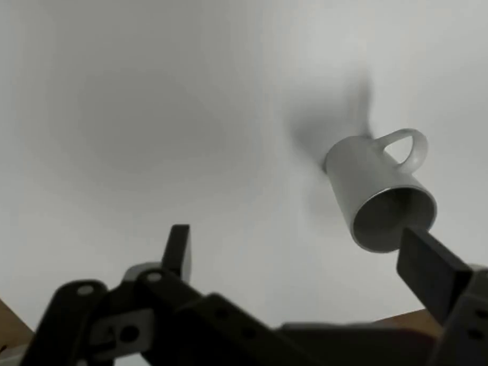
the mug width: 8.8 cm
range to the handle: 36.6 cm
